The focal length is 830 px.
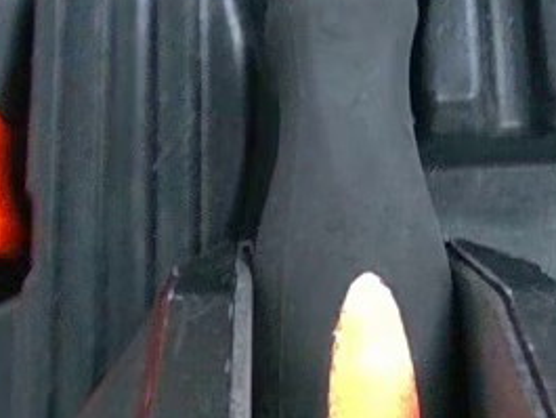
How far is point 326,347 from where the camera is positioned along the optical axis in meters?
0.077

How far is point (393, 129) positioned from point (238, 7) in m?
0.030

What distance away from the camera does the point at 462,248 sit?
87 mm

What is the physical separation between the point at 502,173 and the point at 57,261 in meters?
0.055

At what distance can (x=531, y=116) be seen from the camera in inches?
4.04

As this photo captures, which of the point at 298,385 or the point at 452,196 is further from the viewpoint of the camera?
the point at 452,196

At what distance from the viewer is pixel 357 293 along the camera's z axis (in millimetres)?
78

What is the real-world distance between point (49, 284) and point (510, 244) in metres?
0.056

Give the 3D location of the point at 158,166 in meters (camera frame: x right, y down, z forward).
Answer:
(-0.014, -0.005, 0.096)

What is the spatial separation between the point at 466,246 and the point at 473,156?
0.066 feet

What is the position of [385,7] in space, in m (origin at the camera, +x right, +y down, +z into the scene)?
(0.011, -0.021, 0.088)

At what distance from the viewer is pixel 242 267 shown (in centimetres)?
8.4

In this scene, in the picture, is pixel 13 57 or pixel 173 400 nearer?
pixel 173 400

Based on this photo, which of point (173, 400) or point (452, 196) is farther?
point (452, 196)

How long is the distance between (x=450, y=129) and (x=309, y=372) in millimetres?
40

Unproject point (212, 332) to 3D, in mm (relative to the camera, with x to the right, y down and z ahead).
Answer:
(-6, 11, 74)

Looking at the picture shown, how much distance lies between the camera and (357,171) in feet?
0.269

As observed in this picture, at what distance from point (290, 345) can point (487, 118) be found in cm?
4.2

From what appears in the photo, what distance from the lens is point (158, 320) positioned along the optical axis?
0.250ft

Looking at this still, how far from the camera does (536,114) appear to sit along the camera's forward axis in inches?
4.03

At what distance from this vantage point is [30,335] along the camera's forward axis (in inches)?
3.61
